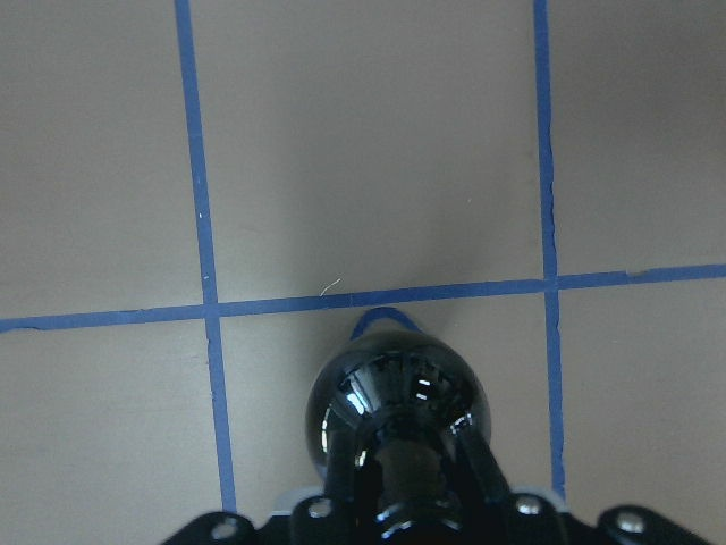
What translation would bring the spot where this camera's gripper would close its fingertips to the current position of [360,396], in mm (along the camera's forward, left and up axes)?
(31, 15, 13)

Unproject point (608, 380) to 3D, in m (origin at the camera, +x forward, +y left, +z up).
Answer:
(0.382, -0.175, -0.080)

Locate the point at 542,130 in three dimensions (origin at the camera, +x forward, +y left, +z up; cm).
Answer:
(36.6, -12.2, 9.9)

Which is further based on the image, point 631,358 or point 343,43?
point 631,358

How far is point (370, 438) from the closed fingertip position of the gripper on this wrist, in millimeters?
14

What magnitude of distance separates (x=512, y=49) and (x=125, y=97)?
267 mm

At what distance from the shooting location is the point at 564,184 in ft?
1.214

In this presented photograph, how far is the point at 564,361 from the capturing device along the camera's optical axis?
380 millimetres

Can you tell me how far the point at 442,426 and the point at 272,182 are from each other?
0.241 m

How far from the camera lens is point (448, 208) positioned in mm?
369

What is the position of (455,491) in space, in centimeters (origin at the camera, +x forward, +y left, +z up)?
(13.7, -2.3, -5.7)

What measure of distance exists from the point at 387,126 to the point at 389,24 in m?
0.068

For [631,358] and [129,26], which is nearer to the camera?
[129,26]

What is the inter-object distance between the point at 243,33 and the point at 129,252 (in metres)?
0.170

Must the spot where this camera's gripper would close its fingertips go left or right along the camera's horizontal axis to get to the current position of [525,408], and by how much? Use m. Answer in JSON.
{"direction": "right", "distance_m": 0.103}

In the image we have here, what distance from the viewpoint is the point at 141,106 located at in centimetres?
35.8

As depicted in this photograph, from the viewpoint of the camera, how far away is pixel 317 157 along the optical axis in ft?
1.195

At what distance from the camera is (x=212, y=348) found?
14.71 inches

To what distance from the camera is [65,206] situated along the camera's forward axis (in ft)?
1.190

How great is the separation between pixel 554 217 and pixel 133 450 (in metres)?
0.345

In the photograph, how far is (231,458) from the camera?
381 millimetres

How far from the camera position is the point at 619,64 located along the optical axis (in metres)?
0.364

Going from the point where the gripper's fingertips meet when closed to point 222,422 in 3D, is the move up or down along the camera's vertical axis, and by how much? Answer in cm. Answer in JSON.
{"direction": "down", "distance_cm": 5.1}

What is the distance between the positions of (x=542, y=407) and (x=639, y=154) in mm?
192
